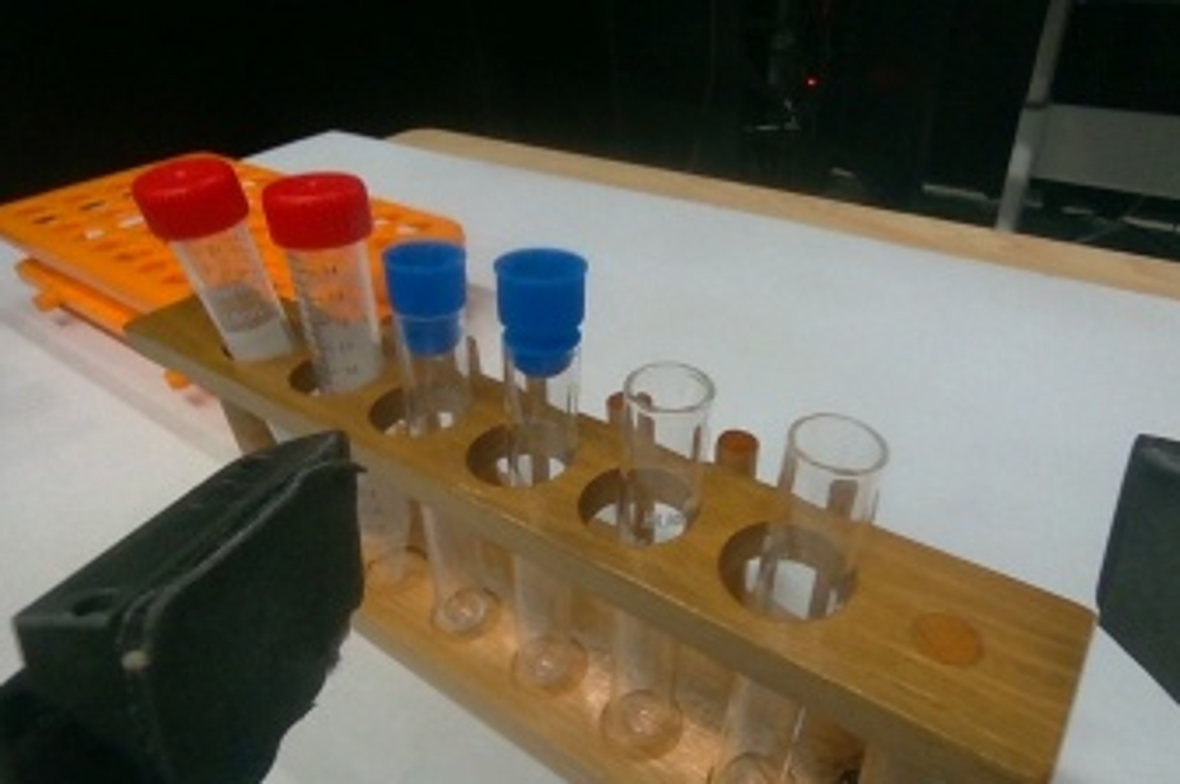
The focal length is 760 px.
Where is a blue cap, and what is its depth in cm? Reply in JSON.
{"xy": [540, 271], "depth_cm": 13.7}
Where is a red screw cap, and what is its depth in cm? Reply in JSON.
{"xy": [320, 215], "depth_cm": 15.2}
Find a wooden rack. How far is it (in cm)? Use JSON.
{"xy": [964, 712], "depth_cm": 10.4}
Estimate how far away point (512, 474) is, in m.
0.157
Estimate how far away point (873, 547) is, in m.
0.129
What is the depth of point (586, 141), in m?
1.695
